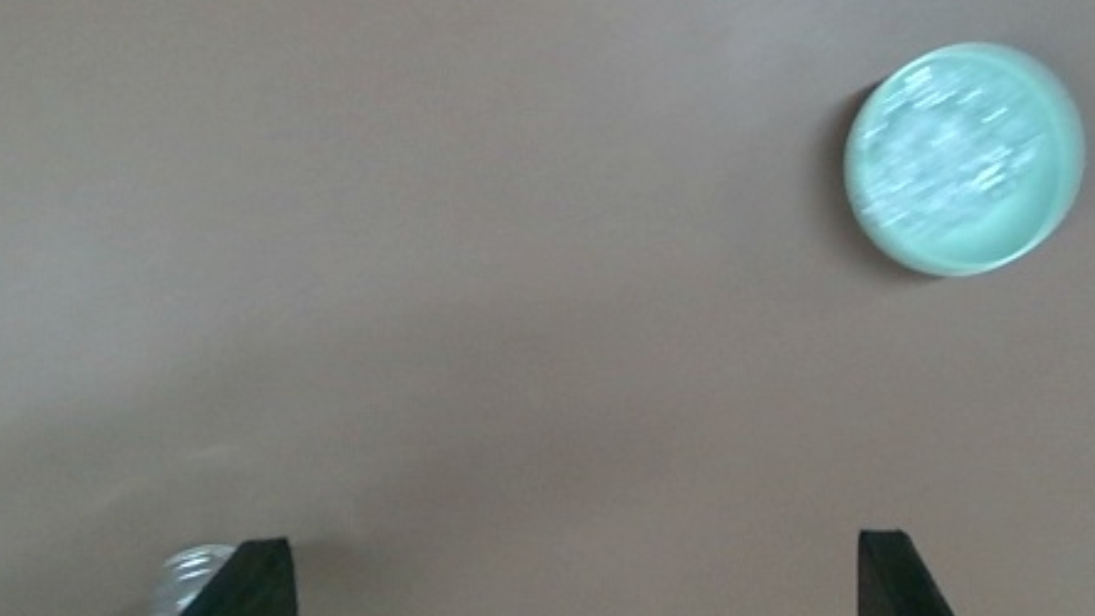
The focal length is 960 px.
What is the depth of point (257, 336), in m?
0.617
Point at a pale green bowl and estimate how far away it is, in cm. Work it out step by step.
Position in the image: (1007, 225)
Edges: (857, 214), (1073, 106)
Apparent span = √((1073 − 857)² + (214 − 106)²) = 241 px
Actual span ≈ 14.4 cm
Depth = focal length × actual span / apparent span = 960 × 14.4 / 241 = 57.4 cm
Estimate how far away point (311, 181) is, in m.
0.612
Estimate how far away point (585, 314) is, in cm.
62.0
